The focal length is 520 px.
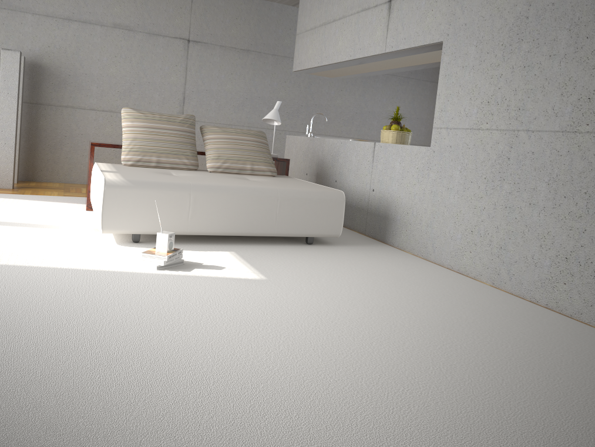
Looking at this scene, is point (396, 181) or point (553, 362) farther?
point (396, 181)

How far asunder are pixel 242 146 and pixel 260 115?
2946 mm

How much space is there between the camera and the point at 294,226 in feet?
15.3

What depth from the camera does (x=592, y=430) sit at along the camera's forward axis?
1.98m

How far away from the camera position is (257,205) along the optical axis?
14.7 feet

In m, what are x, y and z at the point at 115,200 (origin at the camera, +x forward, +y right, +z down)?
(4.01, -1.41, -0.18)

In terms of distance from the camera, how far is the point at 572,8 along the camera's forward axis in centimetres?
335

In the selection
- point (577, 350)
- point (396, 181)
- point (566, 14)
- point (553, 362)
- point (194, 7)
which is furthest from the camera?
point (194, 7)

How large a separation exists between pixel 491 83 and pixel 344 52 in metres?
2.58

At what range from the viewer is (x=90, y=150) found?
17.5 feet

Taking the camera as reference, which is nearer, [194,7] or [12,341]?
[12,341]

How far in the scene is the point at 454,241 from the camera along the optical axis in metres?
4.39

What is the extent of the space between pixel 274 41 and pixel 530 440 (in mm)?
7562

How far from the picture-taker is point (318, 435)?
1.76m

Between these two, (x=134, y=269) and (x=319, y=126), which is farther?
(x=319, y=126)

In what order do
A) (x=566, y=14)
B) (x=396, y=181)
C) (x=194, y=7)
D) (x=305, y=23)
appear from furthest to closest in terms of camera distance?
1. (x=194, y=7)
2. (x=305, y=23)
3. (x=396, y=181)
4. (x=566, y=14)

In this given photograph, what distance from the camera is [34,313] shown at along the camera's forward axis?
8.34ft

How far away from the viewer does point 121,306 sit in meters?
2.76

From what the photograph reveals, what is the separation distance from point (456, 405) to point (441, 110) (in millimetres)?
3084

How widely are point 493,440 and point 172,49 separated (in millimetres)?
7267

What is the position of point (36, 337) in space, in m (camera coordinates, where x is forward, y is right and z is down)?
(2.29, -1.13, 0.49)

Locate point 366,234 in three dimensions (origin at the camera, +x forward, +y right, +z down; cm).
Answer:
(566, 75, 12)

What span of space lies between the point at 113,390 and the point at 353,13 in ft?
17.4
